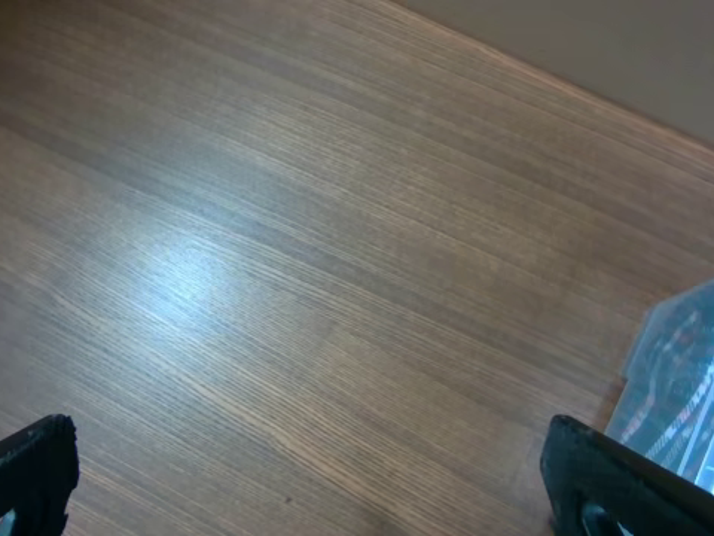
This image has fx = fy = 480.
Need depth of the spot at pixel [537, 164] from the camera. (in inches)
16.4in
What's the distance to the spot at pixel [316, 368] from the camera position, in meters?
0.359m
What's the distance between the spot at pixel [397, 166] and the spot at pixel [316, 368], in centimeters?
17.9cm
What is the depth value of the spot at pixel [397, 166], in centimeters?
40.8cm
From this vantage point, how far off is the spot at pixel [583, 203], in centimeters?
41.0cm
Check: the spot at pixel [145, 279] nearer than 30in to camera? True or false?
true
